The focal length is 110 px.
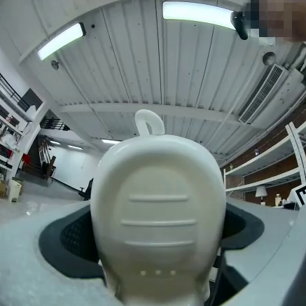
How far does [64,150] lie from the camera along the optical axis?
498.0 cm

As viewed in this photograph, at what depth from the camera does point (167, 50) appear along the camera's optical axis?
3.582 ft

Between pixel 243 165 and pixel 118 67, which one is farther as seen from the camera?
pixel 243 165

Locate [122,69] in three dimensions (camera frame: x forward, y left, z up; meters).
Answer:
(1.451, 0.522, 1.425)

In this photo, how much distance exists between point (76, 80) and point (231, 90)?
3084mm

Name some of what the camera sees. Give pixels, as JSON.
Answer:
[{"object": "soap dish", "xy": [157, 216]}]

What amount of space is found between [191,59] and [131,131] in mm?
2548

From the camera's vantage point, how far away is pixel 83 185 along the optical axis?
4449 millimetres

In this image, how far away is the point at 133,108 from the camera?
2.12 metres

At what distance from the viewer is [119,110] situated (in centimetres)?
218.8

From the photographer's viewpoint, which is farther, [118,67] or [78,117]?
[78,117]

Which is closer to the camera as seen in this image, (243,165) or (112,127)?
(243,165)

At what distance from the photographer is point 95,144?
439.2 cm

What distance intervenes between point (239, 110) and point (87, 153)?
245.70 inches

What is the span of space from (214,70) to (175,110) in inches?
40.32

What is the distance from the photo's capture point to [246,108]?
1419mm

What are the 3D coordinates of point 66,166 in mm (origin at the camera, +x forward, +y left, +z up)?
(4645, 4565, -791)

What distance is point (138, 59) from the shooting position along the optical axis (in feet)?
4.16
